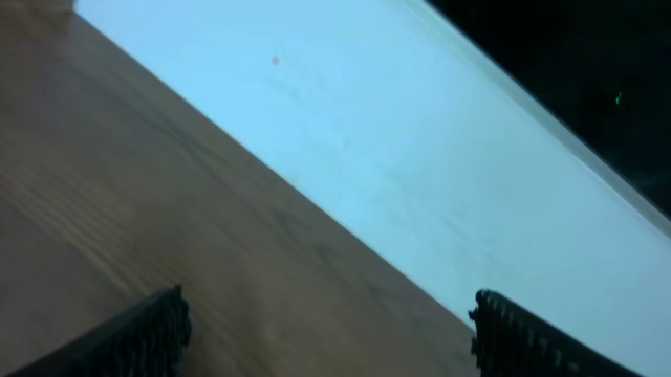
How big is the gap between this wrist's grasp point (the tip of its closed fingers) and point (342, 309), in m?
0.425

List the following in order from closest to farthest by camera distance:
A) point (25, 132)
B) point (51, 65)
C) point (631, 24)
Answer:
1. point (25, 132)
2. point (51, 65)
3. point (631, 24)

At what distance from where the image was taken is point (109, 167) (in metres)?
0.415

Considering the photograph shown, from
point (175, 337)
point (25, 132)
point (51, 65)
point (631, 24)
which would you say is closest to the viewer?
point (175, 337)

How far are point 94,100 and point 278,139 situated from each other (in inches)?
10.85

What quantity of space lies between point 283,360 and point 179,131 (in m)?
0.384

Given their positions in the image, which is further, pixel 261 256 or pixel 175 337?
pixel 261 256

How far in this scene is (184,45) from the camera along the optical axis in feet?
1.907

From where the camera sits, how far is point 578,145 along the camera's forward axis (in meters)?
0.534

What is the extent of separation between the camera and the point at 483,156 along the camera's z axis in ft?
1.823

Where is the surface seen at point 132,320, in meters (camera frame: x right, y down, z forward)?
(-0.044, 0.028, 0.072)

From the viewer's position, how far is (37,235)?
31.2 centimetres

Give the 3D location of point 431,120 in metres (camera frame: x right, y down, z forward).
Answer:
(0.150, -0.110, 0.550)

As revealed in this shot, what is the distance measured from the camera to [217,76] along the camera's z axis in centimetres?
59.1

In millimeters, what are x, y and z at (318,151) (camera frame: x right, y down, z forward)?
(-35, -67, 607)

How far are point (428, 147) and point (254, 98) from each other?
30.9 centimetres

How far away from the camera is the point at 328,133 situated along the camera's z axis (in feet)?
1.936

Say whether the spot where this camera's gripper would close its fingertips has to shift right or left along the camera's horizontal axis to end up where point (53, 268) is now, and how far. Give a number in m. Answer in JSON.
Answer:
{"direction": "left", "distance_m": 0.253}

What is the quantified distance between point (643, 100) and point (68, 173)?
32.32 inches

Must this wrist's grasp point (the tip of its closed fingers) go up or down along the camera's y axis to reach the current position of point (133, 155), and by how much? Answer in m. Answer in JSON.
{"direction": "up", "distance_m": 0.078}

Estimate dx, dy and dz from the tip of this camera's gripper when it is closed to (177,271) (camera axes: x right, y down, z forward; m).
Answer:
(-0.176, 0.058, 0.280)

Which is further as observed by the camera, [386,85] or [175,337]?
[386,85]

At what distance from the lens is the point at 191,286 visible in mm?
373

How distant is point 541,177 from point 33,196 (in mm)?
672

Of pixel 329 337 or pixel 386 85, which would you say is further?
pixel 386 85

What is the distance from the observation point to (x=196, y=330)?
342mm

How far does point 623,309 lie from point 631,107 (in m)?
0.362
